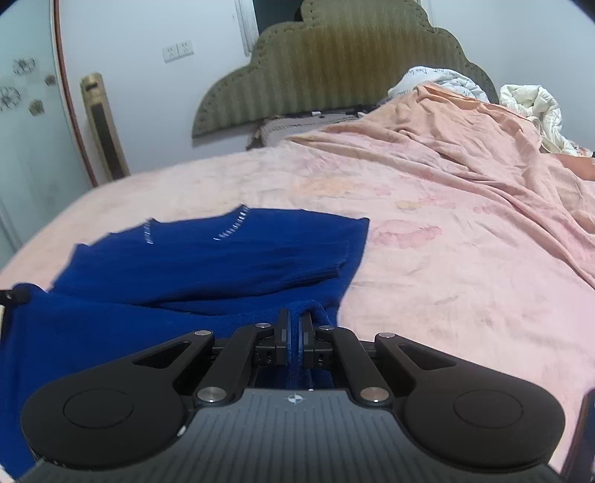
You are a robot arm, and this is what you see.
Tell me the depth offset from the crumpled orange blanket near (483, 148) to the olive headboard near (334, 74). Answer in millimeters. Answer in a sentence.
The gap is 862 mm.
Distance of point (241, 271) from the lens? Answer in millimeters. Answer in a sentence.
The camera is 274 mm from point (241, 271).
Find the depth of point (424, 307). Answer in millimeters. Tell me briefly.
Around 213 mm.
Need the closer of point (376, 172) and point (205, 277) to the camera. Tell me briefly.
Point (205, 277), I think.
